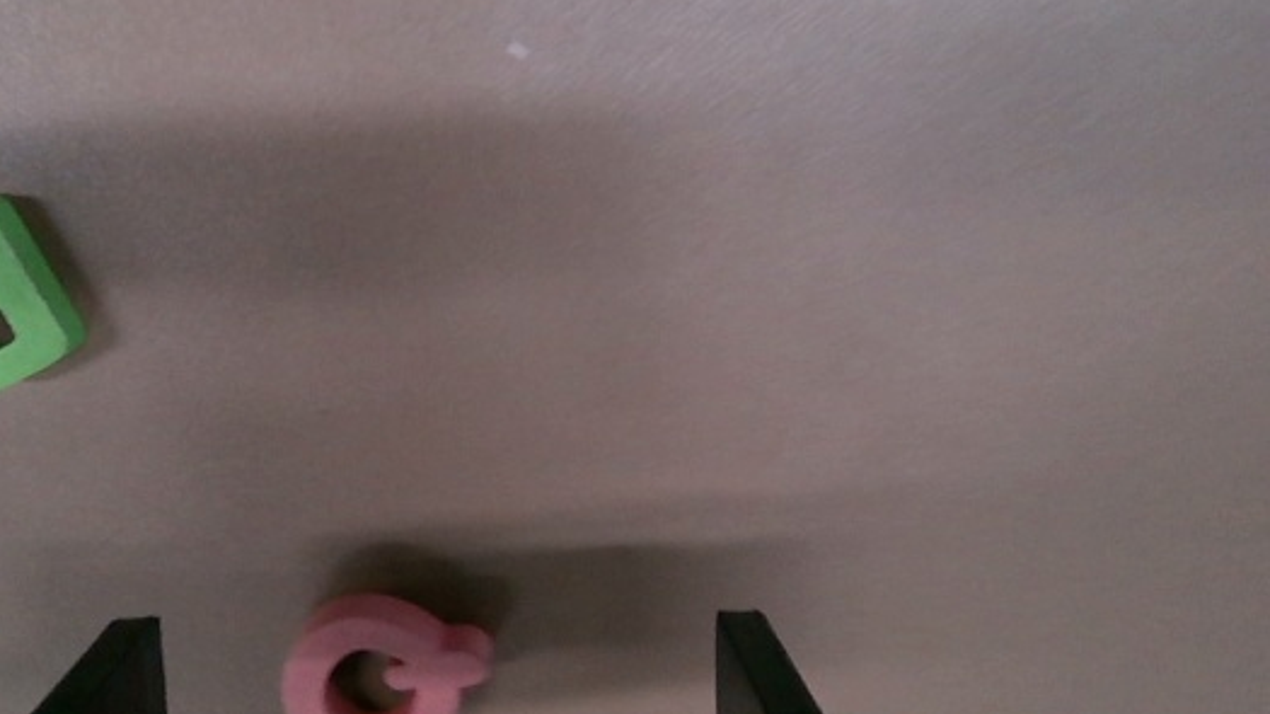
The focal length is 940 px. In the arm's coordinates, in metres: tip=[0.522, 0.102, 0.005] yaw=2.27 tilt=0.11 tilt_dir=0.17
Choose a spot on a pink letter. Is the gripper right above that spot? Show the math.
Pink letter: pixel (364, 686)
Going straight down, the gripper lands at: (446, 592)
Gap right in the picture: about -0.017 m
Gap up in the picture: about -0.020 m
Picture right, in the arm's axes = (cos(yaw), sin(yaw)) = (cos(2.27), sin(2.27)) = (-0.644, 0.765)
Picture up, in the arm's axes = (-sin(yaw), cos(yaw)) = (-0.765, -0.644)
Move = gap right * picture right + gap up * picture up = -0.017 * (-0.644, 0.765) + (-0.020) * (-0.765, -0.644) = (0.026, 0.000) m
Target = tip + move = (0.522, 0.102) + (0.026, 0.000) = (0.548, 0.102) m
Distance to move = sqrt(0.026^2 + 0.000^2) = 0.026 m
Lined up (within 0.02 m)? 0.026 >= 0.02, so no
